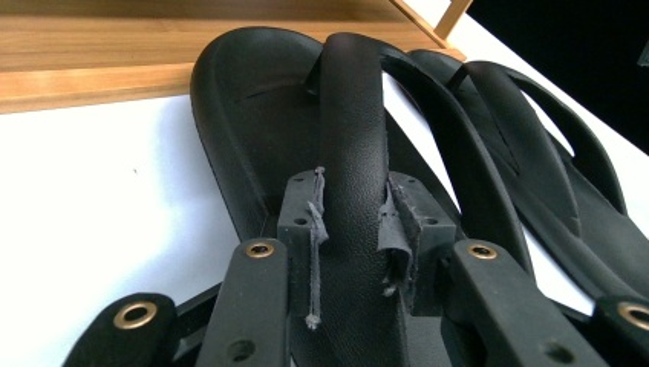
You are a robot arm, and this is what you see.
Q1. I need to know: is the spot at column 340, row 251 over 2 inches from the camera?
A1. yes

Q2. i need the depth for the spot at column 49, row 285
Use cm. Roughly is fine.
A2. 13 centimeters

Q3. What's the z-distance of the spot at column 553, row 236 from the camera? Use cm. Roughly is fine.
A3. 23 centimeters

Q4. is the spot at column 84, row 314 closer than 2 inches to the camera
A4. no

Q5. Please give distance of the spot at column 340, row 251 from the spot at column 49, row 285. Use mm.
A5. 123 millimeters

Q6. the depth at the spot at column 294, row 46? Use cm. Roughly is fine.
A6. 22 centimeters

